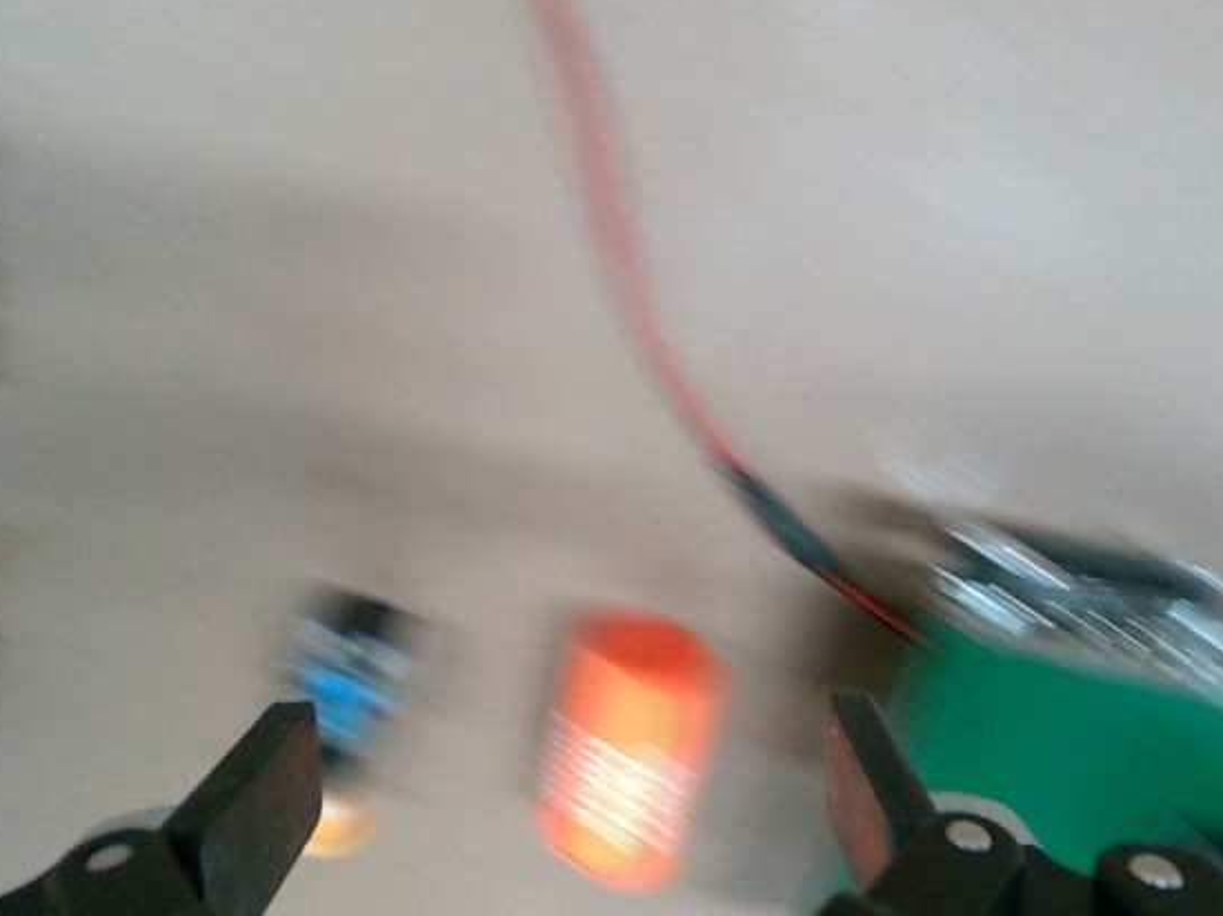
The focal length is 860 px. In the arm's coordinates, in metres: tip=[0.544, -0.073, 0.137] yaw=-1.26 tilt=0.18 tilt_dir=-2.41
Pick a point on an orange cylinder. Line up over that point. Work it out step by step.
Orange cylinder: pixel (637, 714)
Going straight down, the gripper lands at: (569, 462)
Error right in the image ≈ 0.018 m
Error up in the image ≈ -0.074 m
Image right, in the arm's axes = (cos(yaw), sin(yaw)) = (cos(-1.26), sin(-1.26)) = (0.306, -0.952)
Image up, in the arm's axes = (-sin(yaw), cos(yaw)) = (0.952, 0.306)
Move = error right × image right + error up × image up = 0.018 × (0.306, -0.952) + (-0.074) × (0.952, 0.306) = (-0.065, -0.040) m
Goal = tip + move = (0.544, -0.073) + (-0.065, -0.040) = (0.479, -0.113) m
Distance to move = √((-0.065)² + (-0.040)²) = 0.076 m
Lined up already (within 0.02 m)? 0.076 ≥ 0.02, so no
